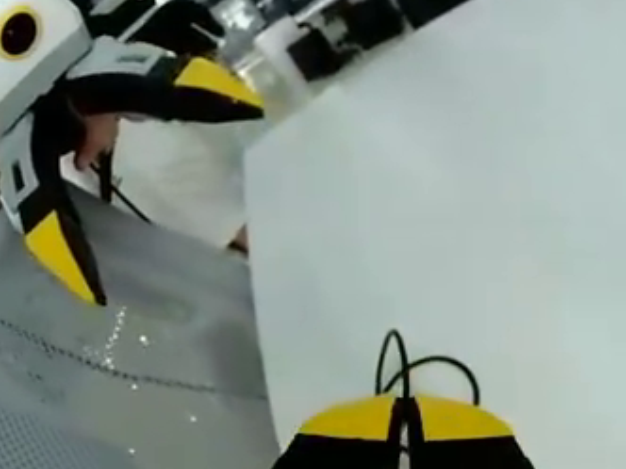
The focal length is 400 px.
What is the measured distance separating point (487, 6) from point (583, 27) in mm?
214

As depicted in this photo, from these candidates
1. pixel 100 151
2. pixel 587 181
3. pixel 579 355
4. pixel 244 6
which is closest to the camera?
pixel 579 355

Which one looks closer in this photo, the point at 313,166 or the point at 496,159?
the point at 496,159

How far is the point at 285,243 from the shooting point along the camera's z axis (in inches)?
11.83

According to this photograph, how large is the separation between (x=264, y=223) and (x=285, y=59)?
3316 millimetres

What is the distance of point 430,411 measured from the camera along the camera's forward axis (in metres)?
0.09

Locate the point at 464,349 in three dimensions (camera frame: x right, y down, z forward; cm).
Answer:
(6.0, 4.9, 15.1)

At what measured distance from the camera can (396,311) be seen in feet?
0.62

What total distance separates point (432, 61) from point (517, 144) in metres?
0.22

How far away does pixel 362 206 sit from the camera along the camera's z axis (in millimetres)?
271

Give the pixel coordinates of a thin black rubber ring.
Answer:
(428, 366)

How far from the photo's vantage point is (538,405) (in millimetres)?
115

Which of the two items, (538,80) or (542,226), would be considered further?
(538,80)

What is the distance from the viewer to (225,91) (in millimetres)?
168

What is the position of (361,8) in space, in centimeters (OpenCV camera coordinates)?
(32.1, -185.2, 288.9)

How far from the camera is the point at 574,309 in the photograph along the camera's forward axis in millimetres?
128

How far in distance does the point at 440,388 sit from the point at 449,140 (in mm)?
180

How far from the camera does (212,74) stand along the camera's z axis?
17.4cm
